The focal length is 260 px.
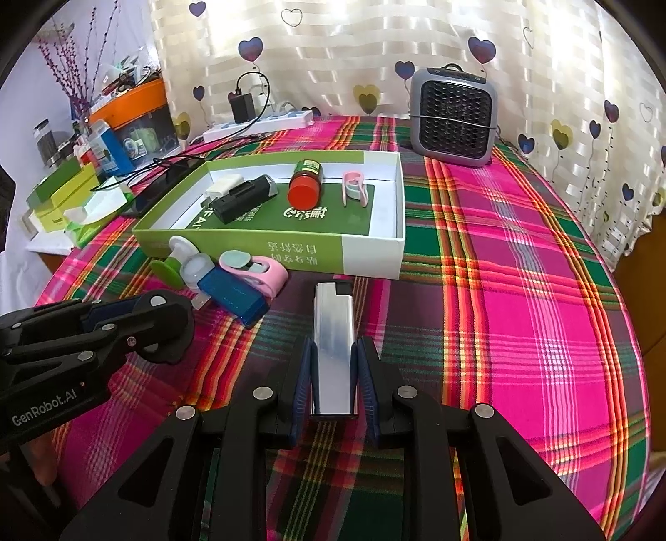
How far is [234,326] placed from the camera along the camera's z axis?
0.510 feet

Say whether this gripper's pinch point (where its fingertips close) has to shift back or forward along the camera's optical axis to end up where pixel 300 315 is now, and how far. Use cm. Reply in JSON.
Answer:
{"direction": "forward", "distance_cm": 2.9}

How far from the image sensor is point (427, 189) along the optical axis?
0.821ft

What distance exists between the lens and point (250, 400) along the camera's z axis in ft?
0.24

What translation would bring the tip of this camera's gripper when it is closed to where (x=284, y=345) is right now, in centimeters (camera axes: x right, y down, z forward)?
(-2.8, 0.2, 1.5)

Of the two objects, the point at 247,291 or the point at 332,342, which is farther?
the point at 247,291

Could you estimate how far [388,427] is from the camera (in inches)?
2.65

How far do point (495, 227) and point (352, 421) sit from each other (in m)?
0.20

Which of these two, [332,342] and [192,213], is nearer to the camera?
[332,342]

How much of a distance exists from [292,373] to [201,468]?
4.9 cm

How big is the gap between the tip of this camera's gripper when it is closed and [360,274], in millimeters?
61

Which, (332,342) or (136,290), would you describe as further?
(136,290)

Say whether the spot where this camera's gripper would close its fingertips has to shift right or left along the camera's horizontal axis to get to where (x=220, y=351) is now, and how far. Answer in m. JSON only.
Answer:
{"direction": "left", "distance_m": 0.069}

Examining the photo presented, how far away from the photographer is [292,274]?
180mm

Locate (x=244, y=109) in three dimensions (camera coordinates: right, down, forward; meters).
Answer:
(-0.189, -0.369, 0.445)

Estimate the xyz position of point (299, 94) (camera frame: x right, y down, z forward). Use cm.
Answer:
(-7.3, -42.6, 47.8)

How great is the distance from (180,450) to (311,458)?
0.07 m

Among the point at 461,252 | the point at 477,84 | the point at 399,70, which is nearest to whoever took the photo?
the point at 461,252

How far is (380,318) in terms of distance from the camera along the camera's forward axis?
5.97 inches

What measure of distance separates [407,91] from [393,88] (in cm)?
3.0

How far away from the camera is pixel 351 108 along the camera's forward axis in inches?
19.29

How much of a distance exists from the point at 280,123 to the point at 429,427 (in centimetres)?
54.0

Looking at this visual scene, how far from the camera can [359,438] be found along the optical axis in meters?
0.11

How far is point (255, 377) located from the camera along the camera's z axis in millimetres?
131

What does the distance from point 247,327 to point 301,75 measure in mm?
562

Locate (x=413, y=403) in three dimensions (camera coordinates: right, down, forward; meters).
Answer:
(0.026, 0.040, 0.072)

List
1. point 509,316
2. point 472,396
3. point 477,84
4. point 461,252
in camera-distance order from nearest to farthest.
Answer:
point 472,396 → point 509,316 → point 461,252 → point 477,84
